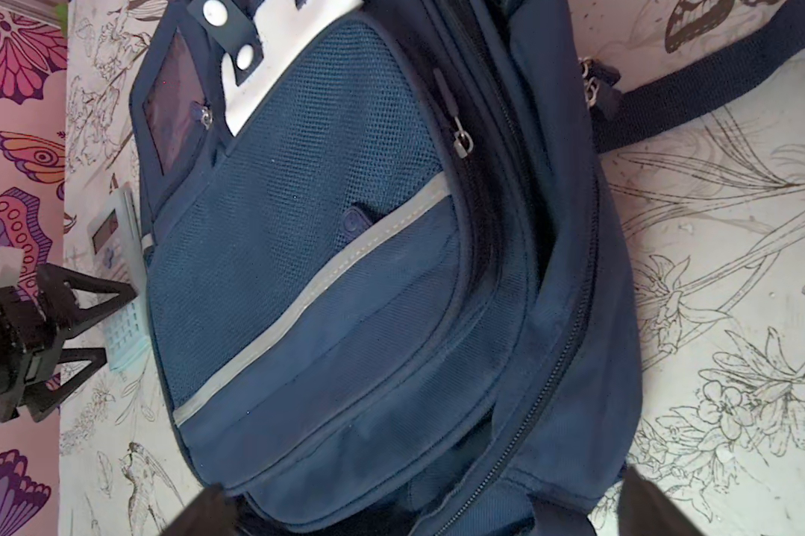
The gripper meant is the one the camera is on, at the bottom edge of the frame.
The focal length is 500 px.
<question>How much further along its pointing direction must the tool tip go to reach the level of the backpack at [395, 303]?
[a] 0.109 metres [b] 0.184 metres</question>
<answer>a</answer>
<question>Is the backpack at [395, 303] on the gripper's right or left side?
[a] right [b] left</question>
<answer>b</answer>
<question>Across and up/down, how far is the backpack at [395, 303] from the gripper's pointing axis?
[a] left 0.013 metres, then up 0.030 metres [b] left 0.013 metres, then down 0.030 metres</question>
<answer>b</answer>
